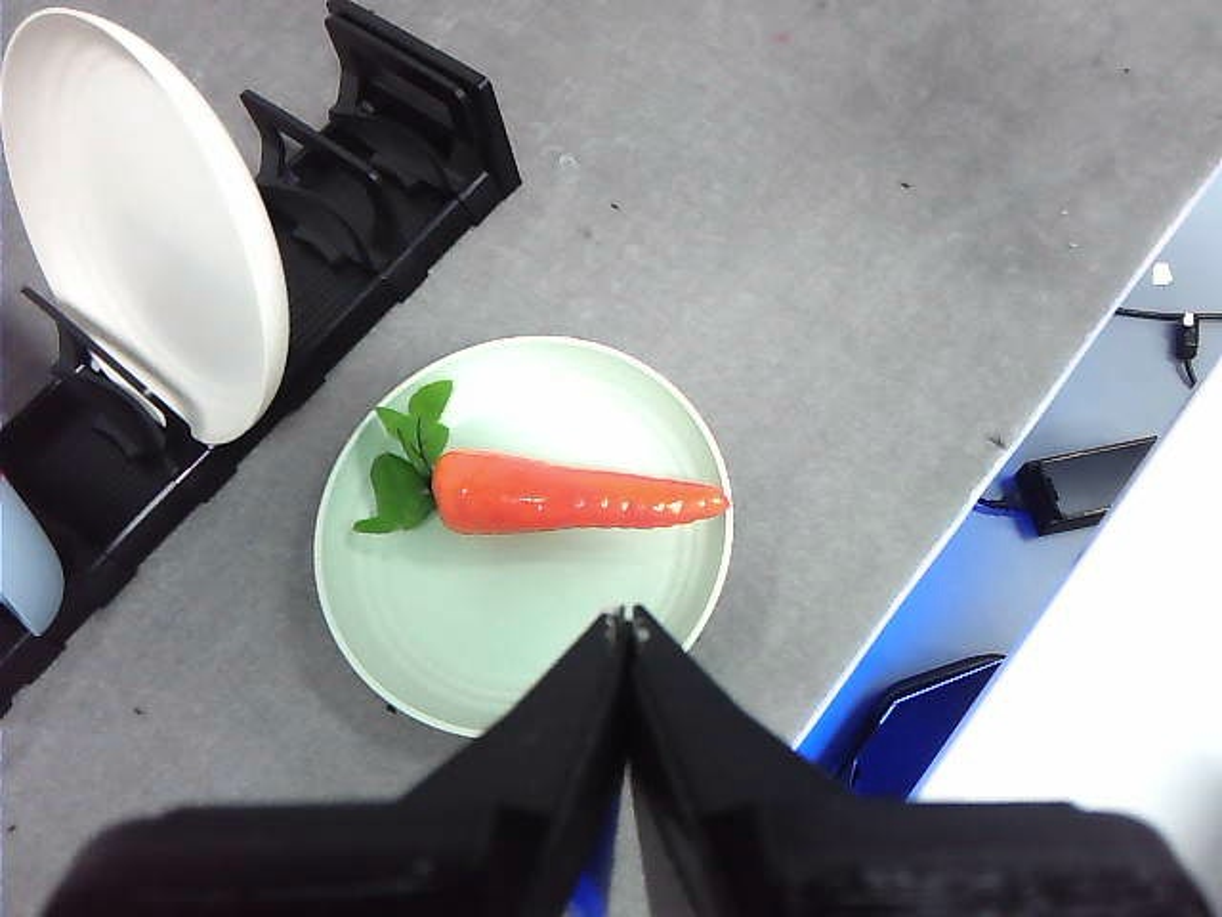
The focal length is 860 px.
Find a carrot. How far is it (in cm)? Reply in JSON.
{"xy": [485, 491], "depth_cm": 39.8}
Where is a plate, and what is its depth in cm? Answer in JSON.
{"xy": [451, 621], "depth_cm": 42.1}
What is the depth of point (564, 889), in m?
0.08
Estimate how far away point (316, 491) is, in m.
0.46
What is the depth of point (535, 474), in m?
0.40
